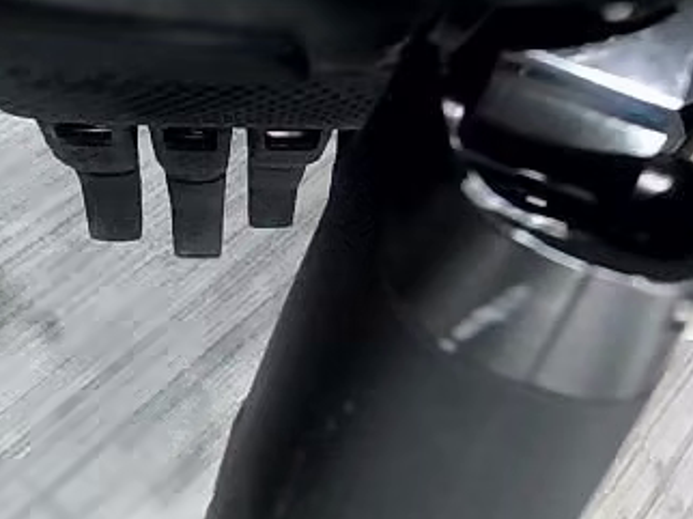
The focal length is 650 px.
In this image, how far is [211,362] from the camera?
68.9 cm

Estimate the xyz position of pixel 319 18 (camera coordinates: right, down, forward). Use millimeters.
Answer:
(-3, -23, 62)

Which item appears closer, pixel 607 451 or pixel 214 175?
pixel 607 451

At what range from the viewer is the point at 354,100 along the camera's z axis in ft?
0.282

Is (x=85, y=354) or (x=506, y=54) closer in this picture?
(x=506, y=54)

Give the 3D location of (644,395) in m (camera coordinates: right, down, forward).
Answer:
(0.030, 0.014, 0.071)

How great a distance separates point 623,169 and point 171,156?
0.341 ft

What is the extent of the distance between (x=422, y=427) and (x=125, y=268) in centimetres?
60.3

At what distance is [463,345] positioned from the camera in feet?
0.206

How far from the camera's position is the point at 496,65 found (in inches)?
2.50

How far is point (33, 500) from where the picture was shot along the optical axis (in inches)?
23.25

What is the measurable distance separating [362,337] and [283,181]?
0.114 m

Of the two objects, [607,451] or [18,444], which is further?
[18,444]

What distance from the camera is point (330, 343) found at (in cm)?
7.0

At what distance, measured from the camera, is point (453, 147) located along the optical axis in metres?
0.062

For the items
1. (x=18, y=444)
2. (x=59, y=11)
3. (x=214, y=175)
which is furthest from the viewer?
(x=18, y=444)

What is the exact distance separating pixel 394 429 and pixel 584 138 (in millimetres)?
34

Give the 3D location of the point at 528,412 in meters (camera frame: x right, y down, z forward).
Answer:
(0.017, 0.015, 0.065)

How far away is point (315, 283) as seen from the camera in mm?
74

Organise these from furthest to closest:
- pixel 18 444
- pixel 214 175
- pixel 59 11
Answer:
1. pixel 18 444
2. pixel 214 175
3. pixel 59 11

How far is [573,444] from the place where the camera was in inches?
2.70
